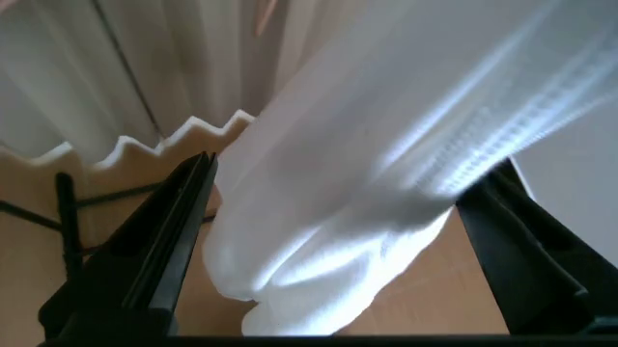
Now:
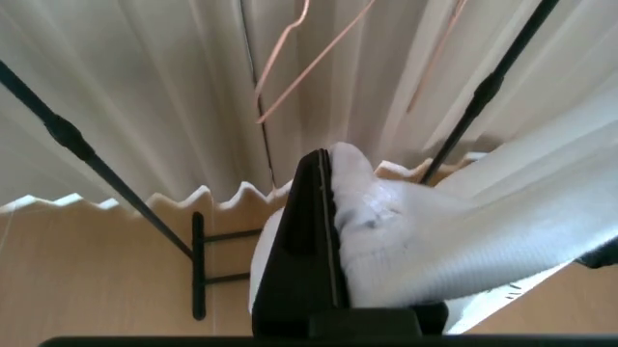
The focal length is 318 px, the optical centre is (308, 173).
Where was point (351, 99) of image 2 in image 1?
[238, 30]
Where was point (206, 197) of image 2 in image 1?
[72, 154]
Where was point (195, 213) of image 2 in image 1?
[59, 174]
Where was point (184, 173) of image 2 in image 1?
[35, 128]
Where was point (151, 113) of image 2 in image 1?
out of view
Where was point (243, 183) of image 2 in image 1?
[122, 138]
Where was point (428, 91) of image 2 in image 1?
[324, 23]
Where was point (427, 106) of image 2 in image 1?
[325, 42]
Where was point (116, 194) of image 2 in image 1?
out of view
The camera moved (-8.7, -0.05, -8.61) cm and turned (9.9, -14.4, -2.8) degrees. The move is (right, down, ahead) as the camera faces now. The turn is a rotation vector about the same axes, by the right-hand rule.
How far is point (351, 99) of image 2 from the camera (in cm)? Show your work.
Same point in image 1: (238, 30)
Lens distortion: small
With the camera's turn undone = (238, 30) rotated by (-9.9, 14.4, 2.8) degrees = (326, 93)
Parallax in x = 326 - 351 = -25 px
Pixels from centre = 326 - 308 = 18 px
Depth = (focal length · move right - pixels from centre · move ahead) / parallax = (318 · (-8.7) - 18 · (-8.61)) / (-25) = (-2766.6 - (-154.98)) / (-25) = -2611.62 / (-25) = 104.5 cm
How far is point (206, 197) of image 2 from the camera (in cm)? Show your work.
Same point in image 1: (72, 154)
Lens distortion: small
With the camera's turn undone = (72, 154) rotated by (-9.9, 14.4, 2.8) degrees = (178, 200)
Parallax in x = 178 - 206 = -28 px
Pixels from centre = 178 - 308 = -130 px
Depth = (focal length · move right - pixels from centre · move ahead) / parallax = (318 · (-8.7) - (-130) · (-8.61)) / (-28) = (-2766.6 - 1119.3) / (-28) = -3885.9 / (-28) = 138.8 cm
